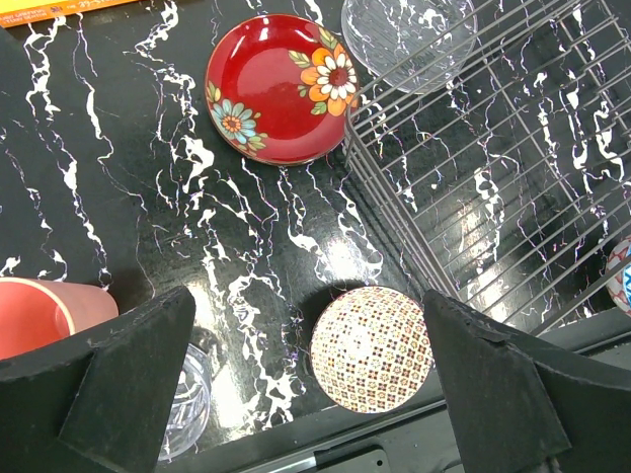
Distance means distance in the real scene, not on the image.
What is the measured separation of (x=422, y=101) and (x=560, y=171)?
186 mm

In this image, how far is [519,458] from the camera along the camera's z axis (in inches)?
3.17

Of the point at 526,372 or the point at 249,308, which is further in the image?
the point at 249,308

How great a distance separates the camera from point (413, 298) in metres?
0.430

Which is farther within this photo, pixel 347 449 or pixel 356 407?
pixel 347 449

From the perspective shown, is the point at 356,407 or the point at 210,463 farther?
the point at 210,463

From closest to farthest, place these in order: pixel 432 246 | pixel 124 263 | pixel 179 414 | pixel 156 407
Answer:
pixel 156 407, pixel 179 414, pixel 124 263, pixel 432 246

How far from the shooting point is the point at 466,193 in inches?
17.53

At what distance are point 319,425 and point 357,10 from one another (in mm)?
453

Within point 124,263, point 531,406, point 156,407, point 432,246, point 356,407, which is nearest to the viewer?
point 531,406

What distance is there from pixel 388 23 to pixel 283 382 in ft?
1.338

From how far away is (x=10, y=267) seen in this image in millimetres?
374

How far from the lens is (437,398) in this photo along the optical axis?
432 millimetres

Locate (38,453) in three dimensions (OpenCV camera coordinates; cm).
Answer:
(-4.7, 3.6, 6.5)

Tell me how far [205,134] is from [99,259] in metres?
0.163

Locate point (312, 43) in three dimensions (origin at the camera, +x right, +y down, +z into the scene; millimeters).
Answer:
(-3, -204, 417)

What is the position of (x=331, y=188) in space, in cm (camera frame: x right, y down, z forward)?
(1.7, -5.1, 42.3)

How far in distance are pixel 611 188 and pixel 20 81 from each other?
0.659m

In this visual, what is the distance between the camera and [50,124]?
38.6 cm

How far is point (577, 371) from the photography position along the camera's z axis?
0.231ft

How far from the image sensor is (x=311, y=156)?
403 millimetres

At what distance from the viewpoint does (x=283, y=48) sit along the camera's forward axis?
417 mm
